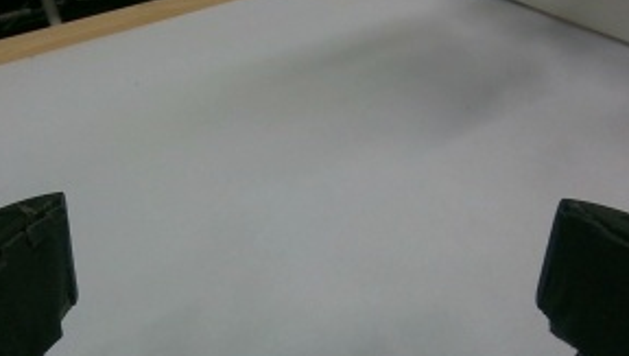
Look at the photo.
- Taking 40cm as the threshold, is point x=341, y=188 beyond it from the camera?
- no
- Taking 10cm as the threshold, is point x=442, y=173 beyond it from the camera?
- yes
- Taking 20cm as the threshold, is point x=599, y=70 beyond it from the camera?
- yes
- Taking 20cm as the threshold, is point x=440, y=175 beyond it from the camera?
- yes
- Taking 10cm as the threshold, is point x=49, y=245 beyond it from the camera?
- no
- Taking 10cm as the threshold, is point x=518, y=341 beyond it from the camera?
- yes
